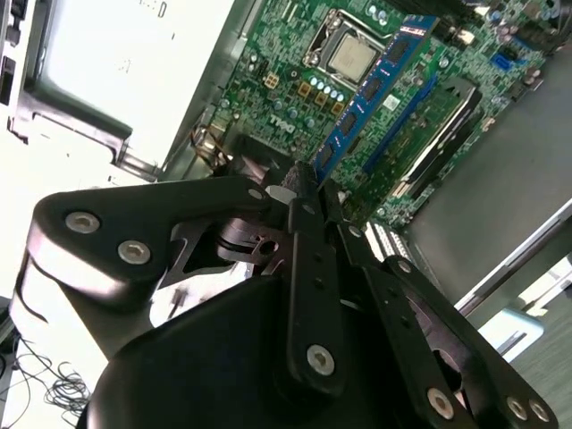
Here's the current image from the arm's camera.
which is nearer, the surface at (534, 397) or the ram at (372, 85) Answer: Looks like the surface at (534, 397).
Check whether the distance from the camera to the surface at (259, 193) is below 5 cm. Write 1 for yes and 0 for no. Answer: 0
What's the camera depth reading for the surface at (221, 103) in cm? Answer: The surface at (221, 103) sits about 33.4 cm away.
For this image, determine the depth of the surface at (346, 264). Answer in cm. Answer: Depth: 11.2 cm.
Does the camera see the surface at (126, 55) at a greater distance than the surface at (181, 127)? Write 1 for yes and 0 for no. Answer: 0
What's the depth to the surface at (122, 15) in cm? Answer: That's 17.5 cm.
